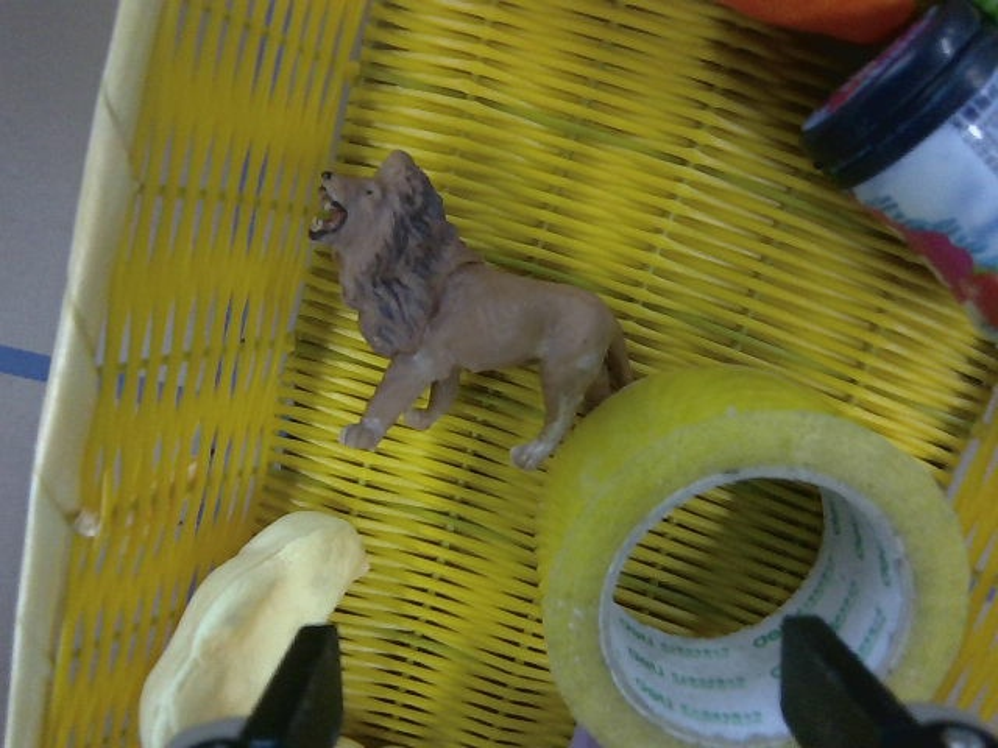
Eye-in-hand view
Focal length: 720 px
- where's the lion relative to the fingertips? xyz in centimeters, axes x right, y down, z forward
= (-2.9, -7.6, 4.2)
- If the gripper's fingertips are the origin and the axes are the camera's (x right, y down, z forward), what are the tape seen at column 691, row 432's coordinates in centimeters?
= (3.5, -4.4, 1.9)
